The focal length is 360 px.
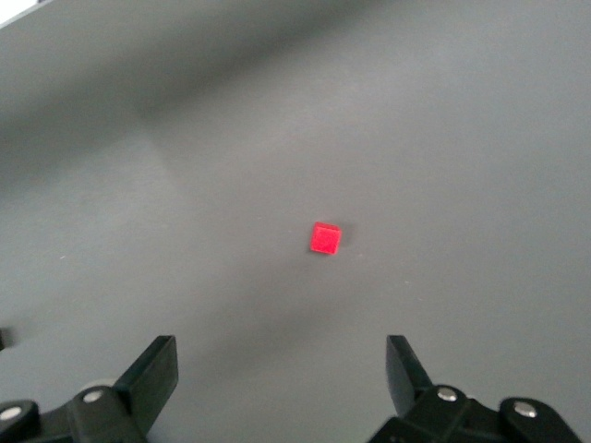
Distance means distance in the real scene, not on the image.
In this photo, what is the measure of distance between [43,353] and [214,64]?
52.8 cm

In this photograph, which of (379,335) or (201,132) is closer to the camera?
(201,132)

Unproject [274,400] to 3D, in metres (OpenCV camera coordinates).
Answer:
(-0.038, 0.294, 0.591)

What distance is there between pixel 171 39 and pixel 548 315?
0.715m

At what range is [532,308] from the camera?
22.53 inches

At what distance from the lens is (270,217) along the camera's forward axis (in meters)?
0.538

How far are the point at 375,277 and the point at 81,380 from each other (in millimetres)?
505

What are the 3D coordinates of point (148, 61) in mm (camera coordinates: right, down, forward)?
(-210, -227, 497)

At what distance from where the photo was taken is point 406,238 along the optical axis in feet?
1.798

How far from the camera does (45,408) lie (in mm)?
585

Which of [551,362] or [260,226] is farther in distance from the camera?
[551,362]

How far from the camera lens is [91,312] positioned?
558 mm

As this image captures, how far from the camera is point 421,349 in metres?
0.579

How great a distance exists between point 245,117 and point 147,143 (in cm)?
14.7

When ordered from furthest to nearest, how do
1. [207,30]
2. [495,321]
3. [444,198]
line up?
1. [495,321]
2. [444,198]
3. [207,30]

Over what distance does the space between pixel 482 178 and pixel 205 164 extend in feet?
1.357

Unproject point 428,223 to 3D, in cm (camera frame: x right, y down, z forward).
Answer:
(19.9, 0.1, 54.5)

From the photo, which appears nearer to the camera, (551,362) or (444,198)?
(444,198)

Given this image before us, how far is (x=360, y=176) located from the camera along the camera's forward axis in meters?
0.531

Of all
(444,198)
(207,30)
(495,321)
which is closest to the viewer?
(207,30)

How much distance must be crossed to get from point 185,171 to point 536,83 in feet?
1.726

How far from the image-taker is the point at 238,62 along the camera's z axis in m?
0.500

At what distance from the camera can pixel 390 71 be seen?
1.660 feet
